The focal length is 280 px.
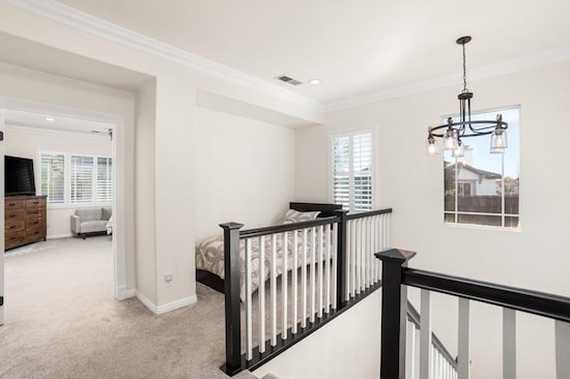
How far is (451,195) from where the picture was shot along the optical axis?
3.70m

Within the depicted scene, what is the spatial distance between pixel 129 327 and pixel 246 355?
1.28 metres

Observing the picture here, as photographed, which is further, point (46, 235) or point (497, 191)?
point (46, 235)

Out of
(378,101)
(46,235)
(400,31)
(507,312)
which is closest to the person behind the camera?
(507,312)

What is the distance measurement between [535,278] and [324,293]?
239cm

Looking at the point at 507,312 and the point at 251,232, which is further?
the point at 251,232

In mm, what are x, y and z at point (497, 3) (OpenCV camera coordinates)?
(1710, -1490, 2204)

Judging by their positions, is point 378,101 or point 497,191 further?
point 378,101

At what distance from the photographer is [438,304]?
12.6 feet

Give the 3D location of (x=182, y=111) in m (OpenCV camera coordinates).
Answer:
(-1.13, -0.87, 3.11)

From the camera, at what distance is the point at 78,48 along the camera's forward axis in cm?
242

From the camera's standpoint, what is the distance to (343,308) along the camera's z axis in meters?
3.03

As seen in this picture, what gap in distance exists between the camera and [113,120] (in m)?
3.22

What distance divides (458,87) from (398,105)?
30.7 inches

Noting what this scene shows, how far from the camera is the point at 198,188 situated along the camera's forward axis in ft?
13.5

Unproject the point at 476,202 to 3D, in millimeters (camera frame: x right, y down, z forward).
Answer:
(2465, 167, 3524)

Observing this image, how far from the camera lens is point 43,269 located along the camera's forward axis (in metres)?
4.43

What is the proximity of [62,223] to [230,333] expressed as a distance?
751 cm

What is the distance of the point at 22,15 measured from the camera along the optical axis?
218 centimetres

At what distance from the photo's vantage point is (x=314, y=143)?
519 cm

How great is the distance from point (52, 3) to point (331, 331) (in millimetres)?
3804

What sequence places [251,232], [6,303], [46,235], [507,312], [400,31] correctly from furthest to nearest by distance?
[46,235] → [6,303] → [400,31] → [251,232] → [507,312]

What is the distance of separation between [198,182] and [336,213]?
84.2 inches
